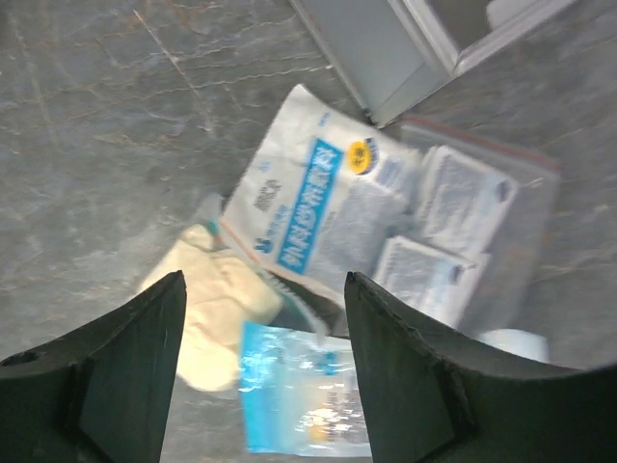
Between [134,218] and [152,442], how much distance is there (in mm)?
166

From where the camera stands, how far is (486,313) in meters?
0.226

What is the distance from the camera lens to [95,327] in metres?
0.089

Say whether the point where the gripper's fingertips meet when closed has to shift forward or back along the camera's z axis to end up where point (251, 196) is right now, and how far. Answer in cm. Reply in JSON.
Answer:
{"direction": "forward", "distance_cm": 7.2}

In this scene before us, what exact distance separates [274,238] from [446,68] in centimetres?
12.4

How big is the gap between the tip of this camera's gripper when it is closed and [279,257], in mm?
74

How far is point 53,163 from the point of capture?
0.237 m

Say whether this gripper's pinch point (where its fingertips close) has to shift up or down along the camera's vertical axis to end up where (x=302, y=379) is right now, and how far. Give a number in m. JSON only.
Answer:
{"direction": "down", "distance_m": 0.066}

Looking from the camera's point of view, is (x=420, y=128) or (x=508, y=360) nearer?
(x=508, y=360)

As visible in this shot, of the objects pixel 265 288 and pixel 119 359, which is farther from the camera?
pixel 265 288

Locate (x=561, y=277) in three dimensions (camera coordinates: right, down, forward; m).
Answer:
(0.146, 0.027, 0.255)

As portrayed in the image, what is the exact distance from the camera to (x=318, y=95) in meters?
0.239

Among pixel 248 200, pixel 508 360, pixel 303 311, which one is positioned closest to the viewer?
pixel 508 360

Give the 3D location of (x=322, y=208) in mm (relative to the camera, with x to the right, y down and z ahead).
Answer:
(7, -12, 226)

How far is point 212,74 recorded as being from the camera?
0.774 feet

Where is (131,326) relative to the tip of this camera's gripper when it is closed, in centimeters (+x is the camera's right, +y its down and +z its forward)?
(-2.3, 0.4, -5.9)

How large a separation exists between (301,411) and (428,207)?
13.5cm

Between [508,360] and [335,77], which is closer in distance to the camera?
[508,360]

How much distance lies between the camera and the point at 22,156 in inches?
9.29

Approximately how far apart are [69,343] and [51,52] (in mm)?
224

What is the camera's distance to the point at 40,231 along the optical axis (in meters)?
0.241

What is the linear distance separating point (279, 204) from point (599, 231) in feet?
0.605

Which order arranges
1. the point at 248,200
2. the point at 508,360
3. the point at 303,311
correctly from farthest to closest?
the point at 303,311, the point at 248,200, the point at 508,360

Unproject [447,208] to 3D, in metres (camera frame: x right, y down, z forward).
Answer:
(0.071, -0.012, 0.222)

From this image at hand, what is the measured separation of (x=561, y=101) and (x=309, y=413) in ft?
0.742

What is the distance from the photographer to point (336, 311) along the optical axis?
0.825 ft

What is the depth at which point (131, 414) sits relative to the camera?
87 mm
